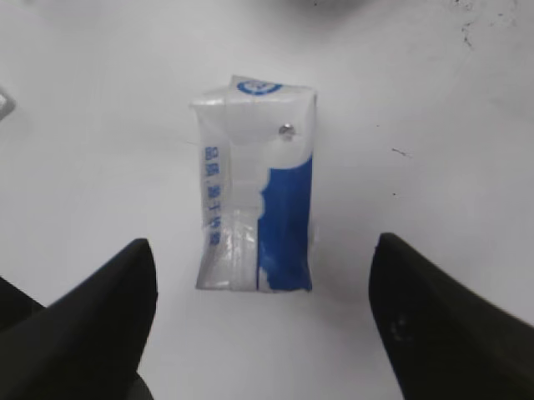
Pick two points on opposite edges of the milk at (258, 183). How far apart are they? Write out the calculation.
Real span ≈ 3.3 cm
Opposite edges: (201, 182), (312, 185)
Apparent span = sqrt((312 - 201)^2 + (185 - 182)^2) = 111 px
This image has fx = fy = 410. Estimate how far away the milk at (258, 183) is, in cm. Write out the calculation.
Distance from the camera = focal length * real span / apparent span = 410 * 3.3 / 111 = 12.2 cm
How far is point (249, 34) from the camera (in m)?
0.20
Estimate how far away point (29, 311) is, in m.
0.24
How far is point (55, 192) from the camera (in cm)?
21.8
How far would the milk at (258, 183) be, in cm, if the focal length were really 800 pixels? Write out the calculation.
Distance from the camera = focal length * real span / apparent span = 800 * 3.3 / 111 = 23.8 cm
